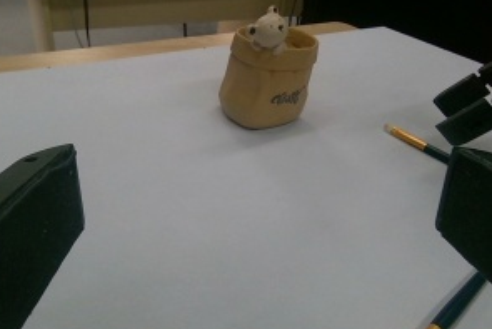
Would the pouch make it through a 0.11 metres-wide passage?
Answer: yes
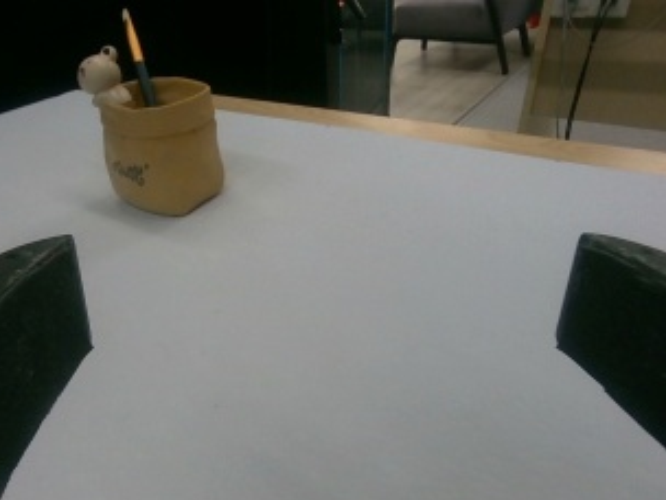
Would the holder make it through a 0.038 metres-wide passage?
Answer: no
